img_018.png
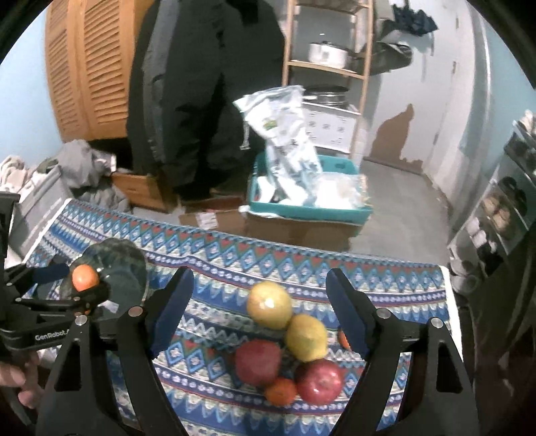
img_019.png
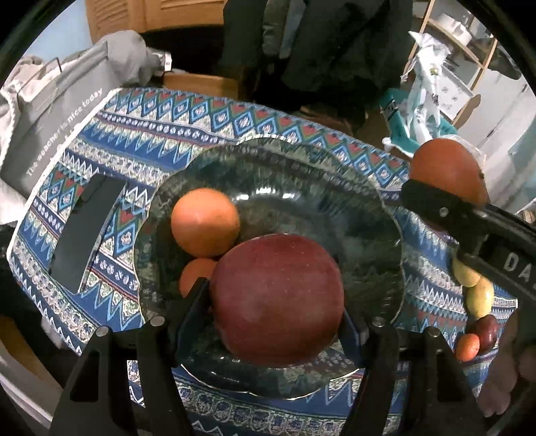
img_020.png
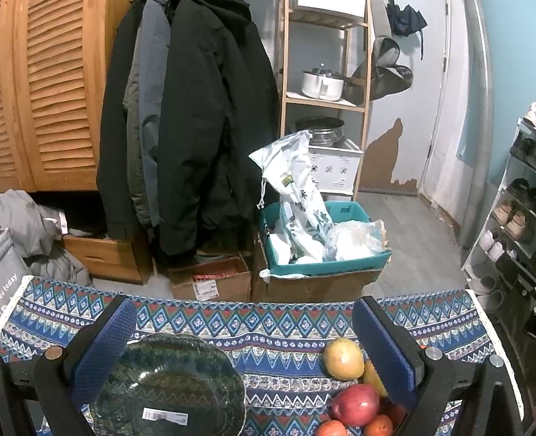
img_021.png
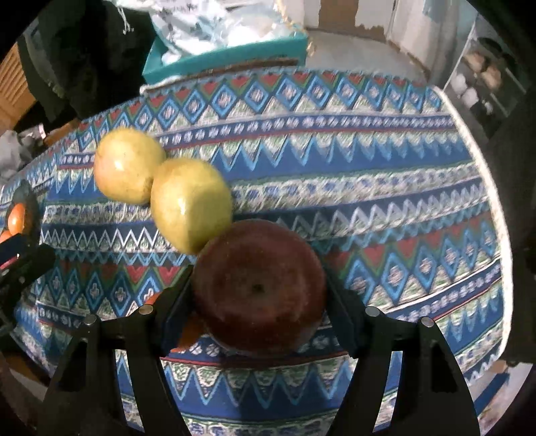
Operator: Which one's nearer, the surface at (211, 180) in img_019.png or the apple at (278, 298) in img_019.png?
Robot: The apple at (278, 298) in img_019.png.
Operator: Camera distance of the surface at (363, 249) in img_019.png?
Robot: 8.0 in.
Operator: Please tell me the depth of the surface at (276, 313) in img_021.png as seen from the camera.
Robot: 3.1 in.
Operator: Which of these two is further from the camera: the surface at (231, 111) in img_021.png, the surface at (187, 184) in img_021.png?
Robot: The surface at (231, 111) in img_021.png.
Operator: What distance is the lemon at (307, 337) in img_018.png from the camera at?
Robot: 10.0 in.
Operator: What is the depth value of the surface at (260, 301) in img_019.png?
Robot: 3.0 in.
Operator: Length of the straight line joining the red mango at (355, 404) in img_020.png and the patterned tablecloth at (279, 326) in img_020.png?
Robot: 8.3 in.
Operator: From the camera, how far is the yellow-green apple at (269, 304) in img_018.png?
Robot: 11.1 in.
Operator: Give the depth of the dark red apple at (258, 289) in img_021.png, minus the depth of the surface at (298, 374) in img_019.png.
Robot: -3.0 in.
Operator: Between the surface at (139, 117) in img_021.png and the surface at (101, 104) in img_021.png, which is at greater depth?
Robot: The surface at (101, 104) in img_021.png.
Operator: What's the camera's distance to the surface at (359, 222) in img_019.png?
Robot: 8.1 in.
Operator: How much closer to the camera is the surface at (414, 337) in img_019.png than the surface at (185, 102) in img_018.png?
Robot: 16.2 in.
